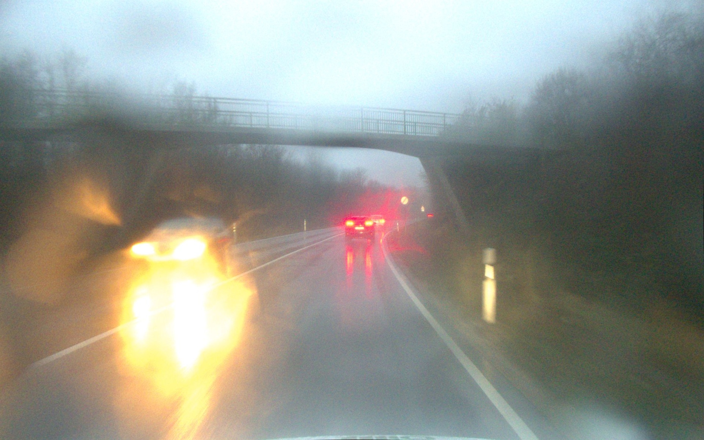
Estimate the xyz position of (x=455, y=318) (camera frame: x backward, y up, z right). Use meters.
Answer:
(-9.40, -1.54, 1.54)

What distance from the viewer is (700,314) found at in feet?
33.7

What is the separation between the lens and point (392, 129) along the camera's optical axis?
31.1 m

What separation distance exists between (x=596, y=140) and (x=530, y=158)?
69.7ft

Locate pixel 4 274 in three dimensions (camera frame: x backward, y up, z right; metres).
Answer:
(-14.47, -1.36, -8.63)

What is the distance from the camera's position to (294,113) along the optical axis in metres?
28.9

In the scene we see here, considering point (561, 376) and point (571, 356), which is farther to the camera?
point (571, 356)

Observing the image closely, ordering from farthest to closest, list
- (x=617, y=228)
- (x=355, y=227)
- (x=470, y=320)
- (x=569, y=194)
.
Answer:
(x=355, y=227), (x=569, y=194), (x=617, y=228), (x=470, y=320)

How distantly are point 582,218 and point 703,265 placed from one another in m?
6.16

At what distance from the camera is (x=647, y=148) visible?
452 inches

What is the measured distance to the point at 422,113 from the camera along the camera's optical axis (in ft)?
105

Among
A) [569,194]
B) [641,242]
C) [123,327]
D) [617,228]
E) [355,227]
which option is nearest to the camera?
[123,327]

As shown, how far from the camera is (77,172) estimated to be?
32702 millimetres

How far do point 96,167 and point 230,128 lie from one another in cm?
1668

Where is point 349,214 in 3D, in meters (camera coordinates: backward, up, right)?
(-33.95, 0.11, -0.45)

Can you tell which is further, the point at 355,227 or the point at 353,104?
the point at 355,227

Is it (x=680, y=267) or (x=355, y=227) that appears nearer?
(x=680, y=267)

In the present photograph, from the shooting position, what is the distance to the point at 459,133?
32.7 meters

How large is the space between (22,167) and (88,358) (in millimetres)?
17920

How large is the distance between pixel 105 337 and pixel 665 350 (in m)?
6.90

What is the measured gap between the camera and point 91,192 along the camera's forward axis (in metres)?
31.5

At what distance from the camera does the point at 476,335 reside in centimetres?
808

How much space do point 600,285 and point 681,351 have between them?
7.24 m
